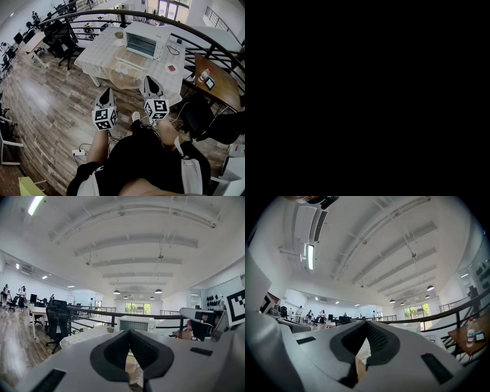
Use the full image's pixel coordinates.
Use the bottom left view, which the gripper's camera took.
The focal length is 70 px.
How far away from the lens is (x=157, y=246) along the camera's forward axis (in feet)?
8.008

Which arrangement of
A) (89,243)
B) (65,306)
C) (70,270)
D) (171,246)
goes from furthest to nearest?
(70,270), (89,243), (171,246), (65,306)

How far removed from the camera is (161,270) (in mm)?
3999

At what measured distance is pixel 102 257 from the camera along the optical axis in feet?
11.823

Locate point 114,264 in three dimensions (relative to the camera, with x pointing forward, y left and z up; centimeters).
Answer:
(394.9, 50.5, 176.7)

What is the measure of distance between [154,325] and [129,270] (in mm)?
4608

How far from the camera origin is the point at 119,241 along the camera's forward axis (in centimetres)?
238.5

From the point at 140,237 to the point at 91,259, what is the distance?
116.01 inches

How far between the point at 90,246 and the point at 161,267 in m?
4.105

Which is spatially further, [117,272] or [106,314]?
[117,272]

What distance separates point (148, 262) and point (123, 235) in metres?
1.919

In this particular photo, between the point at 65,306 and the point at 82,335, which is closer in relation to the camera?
the point at 82,335

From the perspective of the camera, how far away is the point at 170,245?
6.659 ft

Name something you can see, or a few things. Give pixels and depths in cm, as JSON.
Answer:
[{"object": "oven", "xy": [136, 323], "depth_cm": 69.2}]

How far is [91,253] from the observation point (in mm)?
3178

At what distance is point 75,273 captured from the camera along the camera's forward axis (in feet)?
11.335

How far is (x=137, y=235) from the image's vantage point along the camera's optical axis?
6.817 feet

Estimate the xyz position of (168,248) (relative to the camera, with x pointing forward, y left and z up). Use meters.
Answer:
(2.369, -2.020, 2.030)
